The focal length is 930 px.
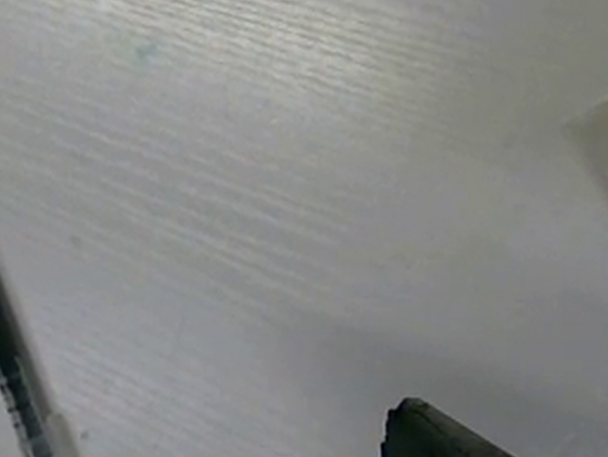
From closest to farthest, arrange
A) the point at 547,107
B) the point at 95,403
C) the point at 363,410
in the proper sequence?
the point at 547,107
the point at 363,410
the point at 95,403

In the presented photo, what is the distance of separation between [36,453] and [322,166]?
0.422 ft

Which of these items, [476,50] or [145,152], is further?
[145,152]

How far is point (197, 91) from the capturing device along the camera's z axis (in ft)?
0.86

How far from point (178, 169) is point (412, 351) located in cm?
8.3

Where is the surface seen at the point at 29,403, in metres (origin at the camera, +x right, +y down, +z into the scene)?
(-0.087, 0.056, 0.285)

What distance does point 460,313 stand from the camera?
9.83 inches

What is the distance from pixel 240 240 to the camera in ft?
0.86

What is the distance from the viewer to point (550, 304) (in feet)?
0.80

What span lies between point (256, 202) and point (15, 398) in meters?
0.10

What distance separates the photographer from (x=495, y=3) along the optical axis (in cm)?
23.9

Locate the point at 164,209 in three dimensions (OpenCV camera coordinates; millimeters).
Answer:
(-41, -5, 269)

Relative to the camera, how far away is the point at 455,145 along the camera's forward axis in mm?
245

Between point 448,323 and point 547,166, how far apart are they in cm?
4.7

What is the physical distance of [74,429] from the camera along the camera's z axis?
286mm

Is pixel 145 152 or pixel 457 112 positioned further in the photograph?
pixel 145 152

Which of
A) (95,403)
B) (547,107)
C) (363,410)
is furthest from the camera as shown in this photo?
(95,403)

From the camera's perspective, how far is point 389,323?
0.26m

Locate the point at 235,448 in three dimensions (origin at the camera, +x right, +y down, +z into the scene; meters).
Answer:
(-0.020, 0.065, 0.271)

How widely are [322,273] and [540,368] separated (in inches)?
2.40

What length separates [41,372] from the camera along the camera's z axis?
286 mm

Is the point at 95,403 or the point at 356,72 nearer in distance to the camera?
the point at 356,72

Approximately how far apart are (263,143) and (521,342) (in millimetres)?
86
